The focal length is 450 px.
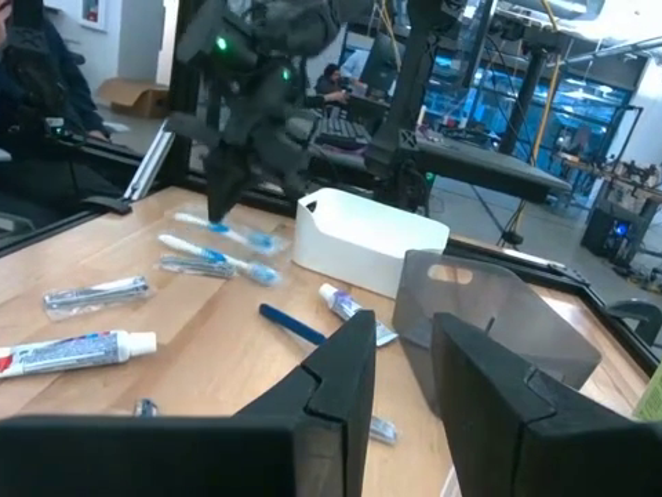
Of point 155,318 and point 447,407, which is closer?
point 447,407

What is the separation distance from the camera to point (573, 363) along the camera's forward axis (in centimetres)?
34.7

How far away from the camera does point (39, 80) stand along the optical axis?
29.62 inches

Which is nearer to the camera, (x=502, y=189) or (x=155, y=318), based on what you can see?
(x=155, y=318)

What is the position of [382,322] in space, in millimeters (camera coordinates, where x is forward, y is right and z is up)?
(503, 59, -83)

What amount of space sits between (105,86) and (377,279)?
408.8cm

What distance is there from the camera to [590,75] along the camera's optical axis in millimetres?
4214

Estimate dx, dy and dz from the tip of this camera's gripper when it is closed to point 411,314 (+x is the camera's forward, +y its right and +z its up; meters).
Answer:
(0.347, 0.063, -0.048)

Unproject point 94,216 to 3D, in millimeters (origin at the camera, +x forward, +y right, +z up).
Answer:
(590, -296, 41)

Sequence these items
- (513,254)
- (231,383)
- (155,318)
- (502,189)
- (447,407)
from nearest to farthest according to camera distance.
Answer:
1. (447,407)
2. (231,383)
3. (155,318)
4. (513,254)
5. (502,189)

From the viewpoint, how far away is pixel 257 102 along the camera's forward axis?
52.0 centimetres

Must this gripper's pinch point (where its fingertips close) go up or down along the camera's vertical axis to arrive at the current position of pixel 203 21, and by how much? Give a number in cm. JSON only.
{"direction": "up", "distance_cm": 25.4}

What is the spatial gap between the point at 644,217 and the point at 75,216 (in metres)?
4.866

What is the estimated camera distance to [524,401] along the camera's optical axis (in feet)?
0.201

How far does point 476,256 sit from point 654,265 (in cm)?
461.7

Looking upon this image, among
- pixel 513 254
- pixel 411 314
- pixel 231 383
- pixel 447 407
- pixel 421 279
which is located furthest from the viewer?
pixel 513 254

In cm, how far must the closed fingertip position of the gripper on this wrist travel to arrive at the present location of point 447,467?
26.6

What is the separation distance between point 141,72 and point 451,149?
3764 mm

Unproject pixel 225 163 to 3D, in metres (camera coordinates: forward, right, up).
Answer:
(0.532, -0.120, 0.098)

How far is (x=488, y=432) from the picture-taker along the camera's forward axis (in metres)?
0.068

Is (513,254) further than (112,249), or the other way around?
(513,254)

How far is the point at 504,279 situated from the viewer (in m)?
0.514

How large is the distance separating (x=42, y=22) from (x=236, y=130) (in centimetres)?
44.9

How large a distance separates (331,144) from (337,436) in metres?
1.121

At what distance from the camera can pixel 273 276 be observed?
1.721ft

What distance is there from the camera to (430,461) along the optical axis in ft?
1.063

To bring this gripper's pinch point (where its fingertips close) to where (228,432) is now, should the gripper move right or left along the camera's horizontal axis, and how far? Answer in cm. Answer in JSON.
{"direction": "left", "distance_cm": 2.8}
